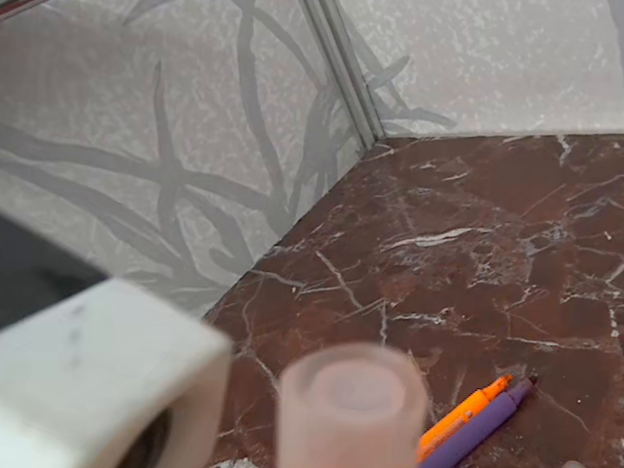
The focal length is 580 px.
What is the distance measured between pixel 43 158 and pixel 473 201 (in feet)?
1.445

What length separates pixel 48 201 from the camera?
2.134ft

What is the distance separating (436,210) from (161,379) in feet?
1.934

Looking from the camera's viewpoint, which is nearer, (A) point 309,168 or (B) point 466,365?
(B) point 466,365

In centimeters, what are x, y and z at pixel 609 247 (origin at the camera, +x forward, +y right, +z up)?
(46.8, 25.4, -1.2)

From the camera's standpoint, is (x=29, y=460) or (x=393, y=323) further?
(x=393, y=323)

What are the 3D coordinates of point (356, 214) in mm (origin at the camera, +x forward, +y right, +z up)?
(711, 58, 18)

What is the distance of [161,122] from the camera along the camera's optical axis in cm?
72.0

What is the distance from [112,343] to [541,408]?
36.5cm

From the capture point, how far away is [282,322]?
607mm

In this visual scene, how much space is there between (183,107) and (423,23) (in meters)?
0.306

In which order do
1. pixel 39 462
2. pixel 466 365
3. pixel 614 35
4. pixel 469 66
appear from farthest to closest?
pixel 469 66 → pixel 614 35 → pixel 466 365 → pixel 39 462

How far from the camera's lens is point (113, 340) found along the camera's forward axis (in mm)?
78

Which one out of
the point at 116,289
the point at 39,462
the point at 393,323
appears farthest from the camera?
the point at 393,323

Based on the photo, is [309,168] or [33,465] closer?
[33,465]

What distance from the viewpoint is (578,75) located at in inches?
24.89

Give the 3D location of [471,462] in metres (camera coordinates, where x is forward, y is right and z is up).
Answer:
(0.371, 0.108, -0.144)

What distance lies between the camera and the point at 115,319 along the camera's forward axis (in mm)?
81

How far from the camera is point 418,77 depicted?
0.793 meters

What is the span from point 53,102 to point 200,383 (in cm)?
63.0

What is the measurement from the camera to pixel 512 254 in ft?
1.704

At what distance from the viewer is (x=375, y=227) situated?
2.192 feet
